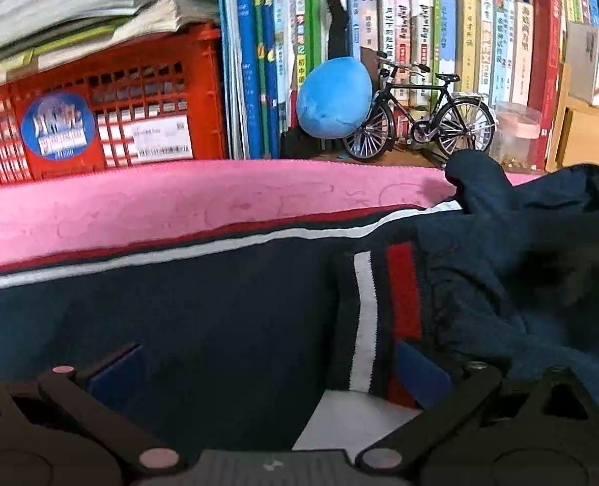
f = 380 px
How far into the scene is the spot at pixel (211, 410), counting from the camera? [cm]

about 12.5 cm

How far into the scene is the spot at pixel (289, 391), counting from the camera? [cm]

about 13.1 cm

How far into the scene is the spot at pixel (503, 125), counting from the camera? [cm]

about 34.6 cm

How far into the scene is the spot at pixel (44, 361), counting from the camera? [cm]

about 14.4 cm

How far into the scene is the spot at pixel (122, 238), counting from the camera? [cm]

about 24.4 cm

How far into the scene is the spot at pixel (218, 115), counting from the camera? [cm]

about 32.4 cm

How far is the spot at pixel (503, 125) to the spot at pixel (368, 22)? [cm]

about 17.3 cm

